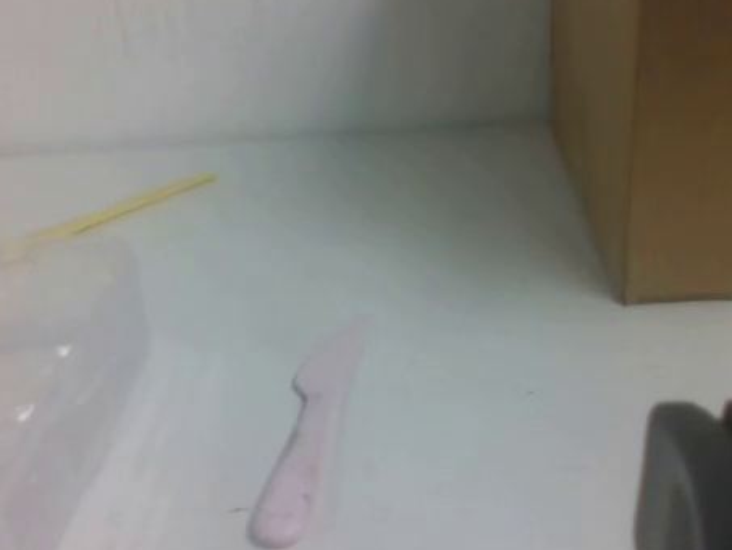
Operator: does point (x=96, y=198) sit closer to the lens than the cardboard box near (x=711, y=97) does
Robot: no
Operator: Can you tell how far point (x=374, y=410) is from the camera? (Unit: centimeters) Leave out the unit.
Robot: 43.5
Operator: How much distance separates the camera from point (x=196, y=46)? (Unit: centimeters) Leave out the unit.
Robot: 70.3
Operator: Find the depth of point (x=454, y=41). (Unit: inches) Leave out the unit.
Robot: 27.6
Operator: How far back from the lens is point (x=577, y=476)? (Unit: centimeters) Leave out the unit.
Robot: 38.4
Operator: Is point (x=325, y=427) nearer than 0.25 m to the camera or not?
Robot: no
